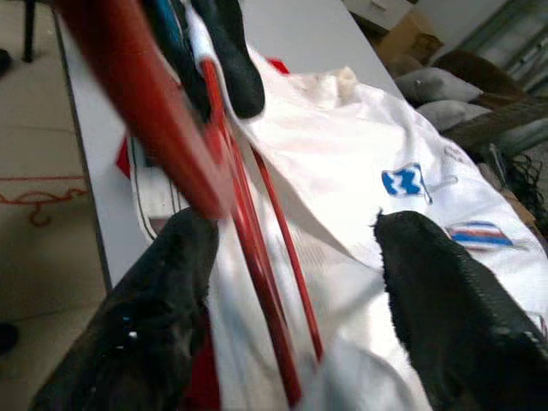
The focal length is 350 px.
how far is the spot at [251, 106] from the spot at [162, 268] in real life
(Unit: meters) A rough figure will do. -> Somewhere around 0.09 meters.
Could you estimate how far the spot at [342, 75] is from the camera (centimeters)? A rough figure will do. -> The camera is 41 centimeters from the spot at [342, 75].
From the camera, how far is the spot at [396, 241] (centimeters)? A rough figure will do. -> 9 centimeters from the camera.
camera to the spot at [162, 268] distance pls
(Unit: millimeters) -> Somewhere near 69 millimeters.
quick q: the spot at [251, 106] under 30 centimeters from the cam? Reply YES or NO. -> YES
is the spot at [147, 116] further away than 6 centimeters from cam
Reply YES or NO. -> YES
